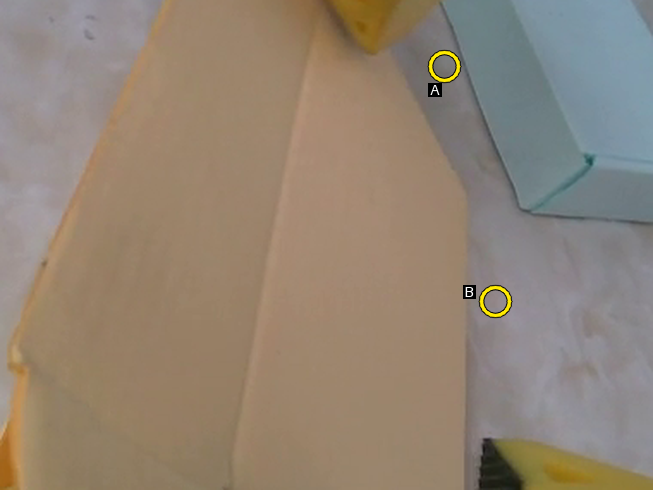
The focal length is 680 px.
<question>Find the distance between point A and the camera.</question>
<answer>0.341 metres</answer>
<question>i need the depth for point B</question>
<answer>0.276 metres</answer>
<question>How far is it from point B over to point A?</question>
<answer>0.132 metres</answer>
